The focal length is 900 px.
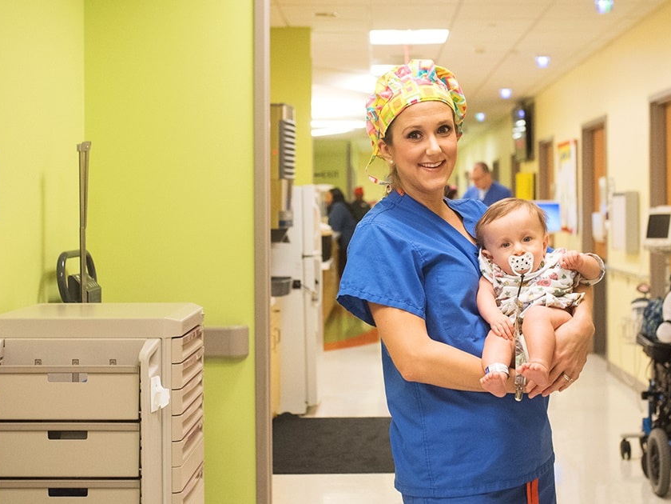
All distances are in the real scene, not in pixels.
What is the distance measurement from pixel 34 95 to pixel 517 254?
1.81m

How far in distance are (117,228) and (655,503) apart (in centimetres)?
285

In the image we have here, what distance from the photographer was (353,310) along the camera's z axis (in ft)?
5.70

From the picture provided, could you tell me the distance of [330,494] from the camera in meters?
4.41

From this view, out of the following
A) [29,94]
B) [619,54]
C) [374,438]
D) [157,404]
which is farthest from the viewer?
[619,54]

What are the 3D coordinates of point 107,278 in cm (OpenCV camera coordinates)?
(-85, 10, 332)

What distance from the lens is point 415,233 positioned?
1729 mm

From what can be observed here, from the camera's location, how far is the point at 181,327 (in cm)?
246

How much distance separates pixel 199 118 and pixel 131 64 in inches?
12.8

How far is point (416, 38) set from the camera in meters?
7.75

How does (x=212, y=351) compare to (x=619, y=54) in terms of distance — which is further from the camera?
(x=619, y=54)

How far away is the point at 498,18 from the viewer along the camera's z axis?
22.5ft

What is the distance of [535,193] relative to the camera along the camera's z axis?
38.1 feet

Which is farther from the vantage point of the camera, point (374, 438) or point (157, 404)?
point (374, 438)

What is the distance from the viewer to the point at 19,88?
9.10ft

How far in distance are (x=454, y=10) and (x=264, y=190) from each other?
3848 millimetres

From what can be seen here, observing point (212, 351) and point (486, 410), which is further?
point (212, 351)

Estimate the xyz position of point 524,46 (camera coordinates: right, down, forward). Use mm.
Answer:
(1696, -1840, 8105)

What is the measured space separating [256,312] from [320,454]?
6.76ft

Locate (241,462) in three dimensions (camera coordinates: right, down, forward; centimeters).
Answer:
(-35, 77, 330)

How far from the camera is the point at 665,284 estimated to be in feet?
20.2

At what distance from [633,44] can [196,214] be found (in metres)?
5.07

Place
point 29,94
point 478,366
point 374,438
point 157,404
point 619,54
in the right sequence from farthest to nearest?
point 619,54, point 374,438, point 29,94, point 157,404, point 478,366
